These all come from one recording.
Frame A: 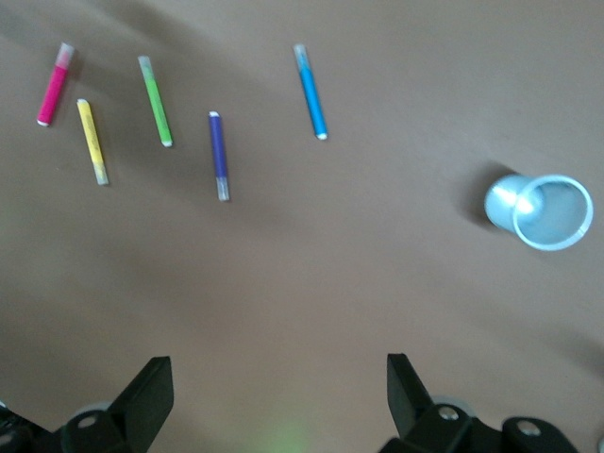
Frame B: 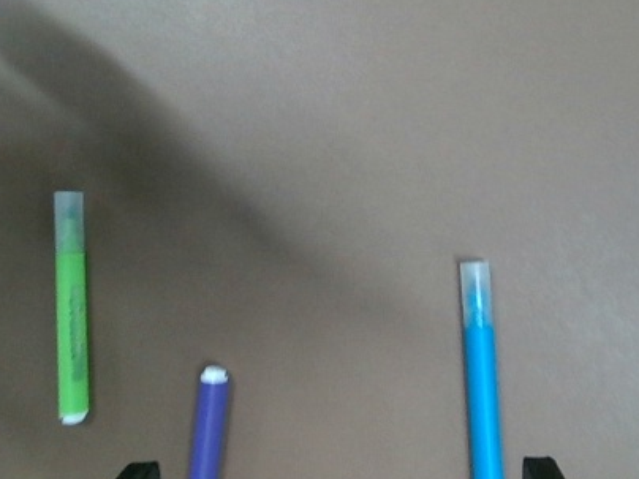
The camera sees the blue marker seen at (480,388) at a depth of thirty-two centimetres.
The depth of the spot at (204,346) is thirty-six centimetres.
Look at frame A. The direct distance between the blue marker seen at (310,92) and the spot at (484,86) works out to twenty-four centimetres.
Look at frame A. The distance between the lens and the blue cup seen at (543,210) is fifty-one centimetres.
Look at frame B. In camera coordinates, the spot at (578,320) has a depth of thirty-two centimetres.
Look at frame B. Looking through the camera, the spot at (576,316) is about thirty-two centimetres away.
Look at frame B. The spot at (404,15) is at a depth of thirty-three centimetres.
